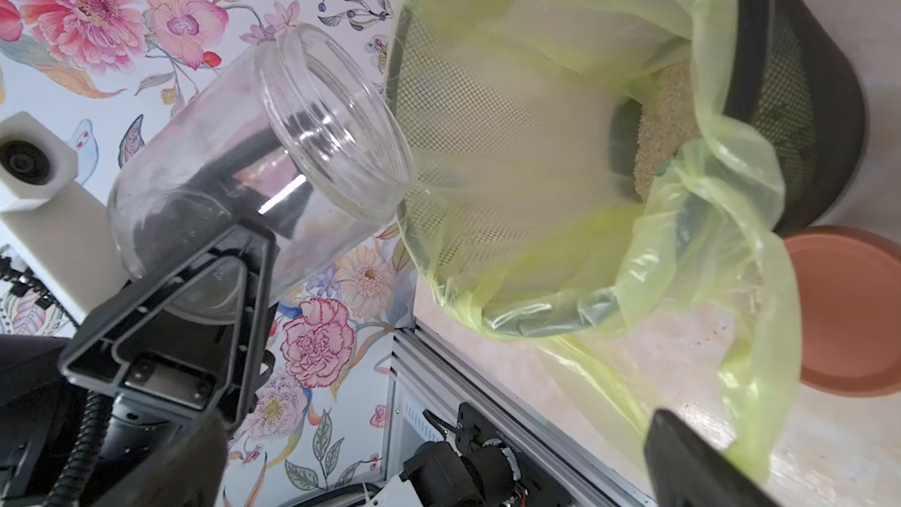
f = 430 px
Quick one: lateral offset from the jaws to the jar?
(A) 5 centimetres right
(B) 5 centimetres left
B

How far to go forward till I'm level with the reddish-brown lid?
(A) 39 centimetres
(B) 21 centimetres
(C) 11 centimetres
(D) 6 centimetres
C

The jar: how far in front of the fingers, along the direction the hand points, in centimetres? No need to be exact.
6 centimetres

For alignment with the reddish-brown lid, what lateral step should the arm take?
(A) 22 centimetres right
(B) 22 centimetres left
A

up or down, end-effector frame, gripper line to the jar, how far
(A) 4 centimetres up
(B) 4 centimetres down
A

